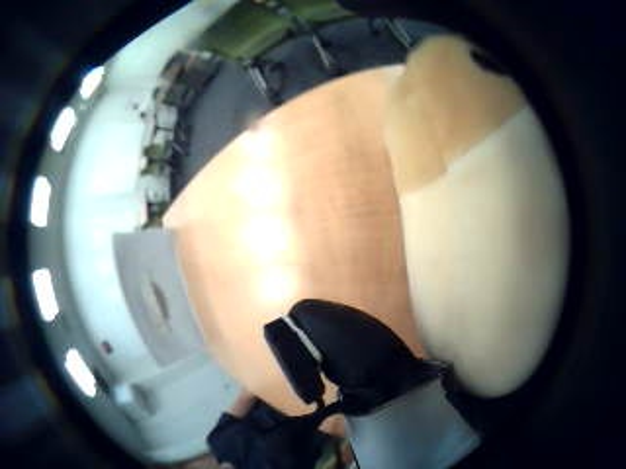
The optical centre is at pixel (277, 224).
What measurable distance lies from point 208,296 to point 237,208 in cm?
19.0

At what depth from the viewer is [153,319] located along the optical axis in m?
0.239

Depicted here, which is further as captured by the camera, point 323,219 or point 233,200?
point 233,200

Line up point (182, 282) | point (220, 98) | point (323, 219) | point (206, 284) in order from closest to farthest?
1. point (323, 219)
2. point (206, 284)
3. point (182, 282)
4. point (220, 98)

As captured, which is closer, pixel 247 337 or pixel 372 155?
pixel 372 155

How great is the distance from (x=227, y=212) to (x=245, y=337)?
18.8 centimetres

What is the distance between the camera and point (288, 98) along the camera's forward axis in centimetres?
86.5

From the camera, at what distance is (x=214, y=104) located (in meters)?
1.499

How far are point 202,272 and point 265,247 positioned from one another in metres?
0.174

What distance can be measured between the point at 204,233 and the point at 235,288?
0.332 feet

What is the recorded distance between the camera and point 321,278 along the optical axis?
0.380 feet

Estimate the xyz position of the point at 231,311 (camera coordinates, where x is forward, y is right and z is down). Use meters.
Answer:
(0.205, -0.071, 0.133)

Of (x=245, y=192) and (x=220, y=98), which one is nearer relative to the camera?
(x=245, y=192)

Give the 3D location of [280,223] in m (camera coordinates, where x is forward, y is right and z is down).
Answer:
(0.136, 0.002, -0.001)

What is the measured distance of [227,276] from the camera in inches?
7.79

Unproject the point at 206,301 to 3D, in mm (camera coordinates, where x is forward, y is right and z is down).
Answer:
(259, -141, 152)

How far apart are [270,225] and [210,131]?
1952mm

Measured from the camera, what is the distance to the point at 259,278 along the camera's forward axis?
0.159m

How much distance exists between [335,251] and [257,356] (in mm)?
213

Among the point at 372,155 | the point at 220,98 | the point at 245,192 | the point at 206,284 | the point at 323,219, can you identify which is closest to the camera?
the point at 372,155

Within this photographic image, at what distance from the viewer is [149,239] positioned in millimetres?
274

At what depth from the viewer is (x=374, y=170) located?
8.4cm

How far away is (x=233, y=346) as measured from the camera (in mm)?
223
